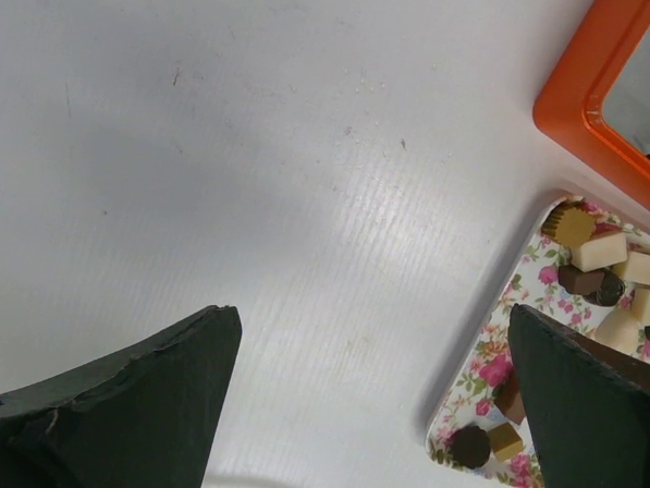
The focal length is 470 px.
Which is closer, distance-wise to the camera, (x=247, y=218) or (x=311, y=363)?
(x=247, y=218)

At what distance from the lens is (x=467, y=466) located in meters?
0.323

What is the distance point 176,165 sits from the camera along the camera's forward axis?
27.4cm

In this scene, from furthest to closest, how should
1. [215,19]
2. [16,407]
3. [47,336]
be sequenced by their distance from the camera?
[47,336], [215,19], [16,407]

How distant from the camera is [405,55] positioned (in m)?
0.277

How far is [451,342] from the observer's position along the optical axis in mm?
325

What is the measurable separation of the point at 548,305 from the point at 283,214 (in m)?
0.199

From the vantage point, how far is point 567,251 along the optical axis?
31.7 cm

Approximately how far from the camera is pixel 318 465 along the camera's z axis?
0.333 m

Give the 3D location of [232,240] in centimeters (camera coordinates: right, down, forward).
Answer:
(-5.4, -0.2, 28.8)

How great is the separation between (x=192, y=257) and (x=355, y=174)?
0.356 ft

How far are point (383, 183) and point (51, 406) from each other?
0.240 metres

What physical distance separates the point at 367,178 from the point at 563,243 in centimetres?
13.6

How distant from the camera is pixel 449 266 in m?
0.311

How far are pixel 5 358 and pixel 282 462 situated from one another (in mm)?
179

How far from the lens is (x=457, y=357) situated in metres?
0.328

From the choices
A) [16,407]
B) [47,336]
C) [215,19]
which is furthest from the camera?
[47,336]

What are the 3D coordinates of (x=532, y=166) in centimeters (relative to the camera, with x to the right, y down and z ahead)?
(13.9, -5.2, 30.3)

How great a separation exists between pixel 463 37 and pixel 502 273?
0.156 meters

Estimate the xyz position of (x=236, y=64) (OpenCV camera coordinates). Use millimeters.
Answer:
(-48, -98, 267)

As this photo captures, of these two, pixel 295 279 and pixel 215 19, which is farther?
pixel 295 279

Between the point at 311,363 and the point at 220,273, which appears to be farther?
the point at 311,363

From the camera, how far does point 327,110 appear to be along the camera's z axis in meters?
0.279
